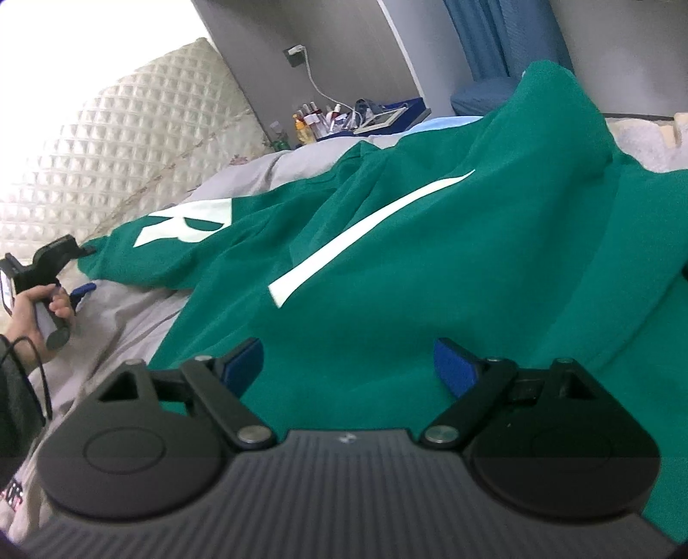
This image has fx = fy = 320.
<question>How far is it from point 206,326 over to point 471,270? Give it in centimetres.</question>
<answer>29</answer>
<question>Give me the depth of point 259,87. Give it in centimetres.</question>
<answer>105</answer>
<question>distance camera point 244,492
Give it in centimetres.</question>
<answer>4</answer>
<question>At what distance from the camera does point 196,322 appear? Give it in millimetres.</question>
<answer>335</answer>
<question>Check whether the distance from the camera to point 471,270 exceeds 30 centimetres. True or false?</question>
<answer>false</answer>
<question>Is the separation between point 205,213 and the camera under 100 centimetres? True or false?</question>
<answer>true</answer>
